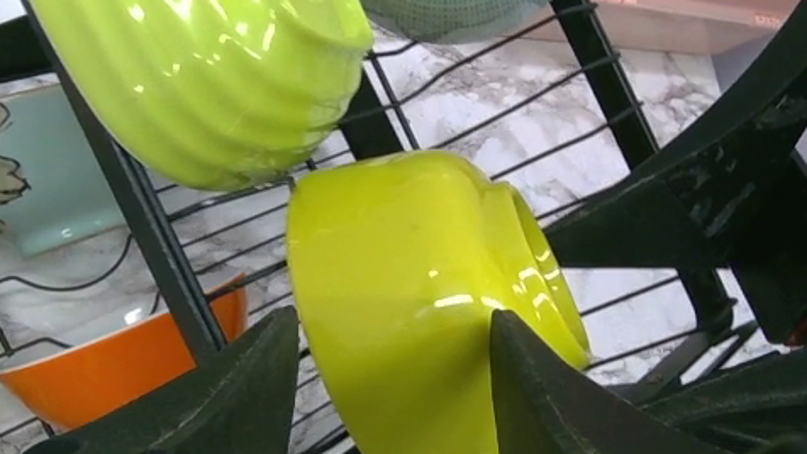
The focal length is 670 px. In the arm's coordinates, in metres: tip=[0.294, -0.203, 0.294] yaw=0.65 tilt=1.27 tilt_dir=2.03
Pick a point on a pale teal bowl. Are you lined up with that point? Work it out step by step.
Pale teal bowl: at (4, 165)
Going straight down, the gripper lands at: (387, 326)
Gap right in the picture ≈ -0.088 m
Gap up in the picture ≈ 0.086 m
Picture right, in the arm's axes = (cos(yaw), sin(yaw)) = (cos(0.65), sin(0.65)) = (0.796, 0.605)
Picture up, in the arm's axes = (-sin(yaw), cos(yaw)) = (-0.605, 0.796)
Move = gap right × picture right + gap up × picture up = -0.088 × (0.796, 0.605) + 0.086 × (-0.605, 0.796) = (-0.122, 0.015) m
New position = tip + move = (0.294, -0.203) + (-0.122, 0.015) = (0.172, -0.188) m
Distance to move = √((-0.122)² + 0.015²) = 0.123 m
Lined up (within 0.02 m)? 0.123 ≥ 0.02, so no
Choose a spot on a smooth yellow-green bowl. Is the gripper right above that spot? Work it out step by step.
Smooth yellow-green bowl: at (411, 248)
Going straight down, the gripper lands at: (387, 326)
Gap right in the picture ≈ 0.005 m
Gap up in the picture ≈ 0.019 m
Picture right, in the arm's axes = (cos(yaw), sin(yaw)) = (cos(0.65), sin(0.65)) = (0.796, 0.605)
Picture up, in the arm's axes = (-sin(yaw), cos(yaw)) = (-0.605, 0.796)
Move = gap right × picture right + gap up × picture up = 0.005 × (0.796, 0.605) + 0.019 × (-0.605, 0.796) = (-0.008, 0.018) m
New position = tip + move = (0.294, -0.203) + (-0.008, 0.018) = (0.286, -0.185) m
Distance to move = √((-0.008)² + 0.018²) = 0.01970 m
Lined up (within 0.02 m)? 0.01970 < 0.02, so yes
